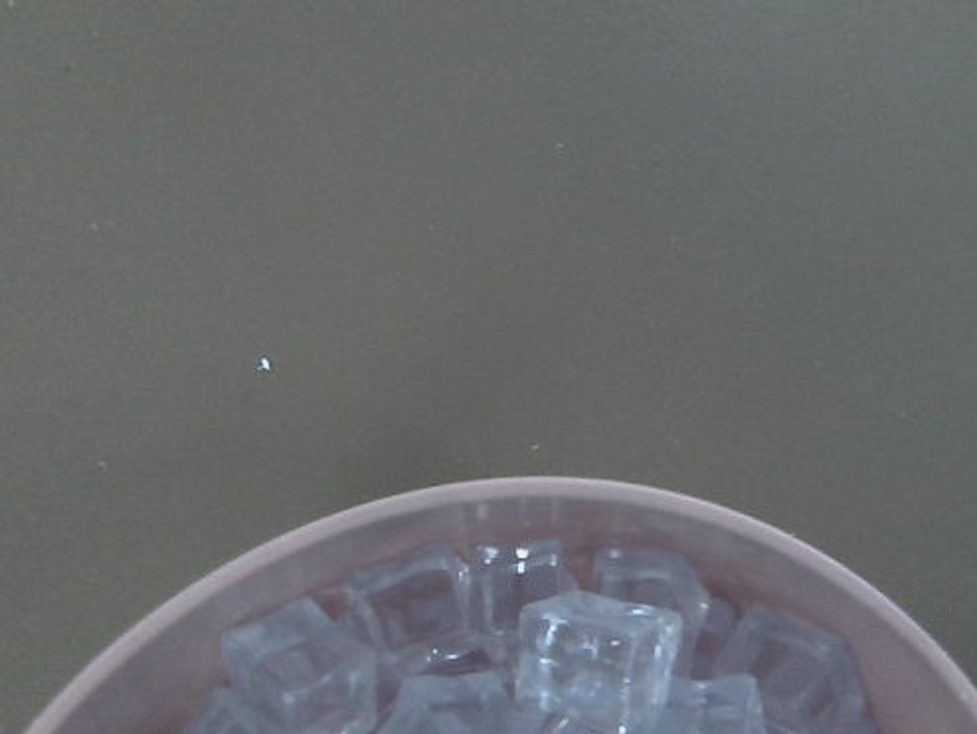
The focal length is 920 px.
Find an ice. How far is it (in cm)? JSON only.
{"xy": [299, 669], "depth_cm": 17.0}
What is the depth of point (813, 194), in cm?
27.2
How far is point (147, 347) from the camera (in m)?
0.24
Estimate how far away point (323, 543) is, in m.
0.15
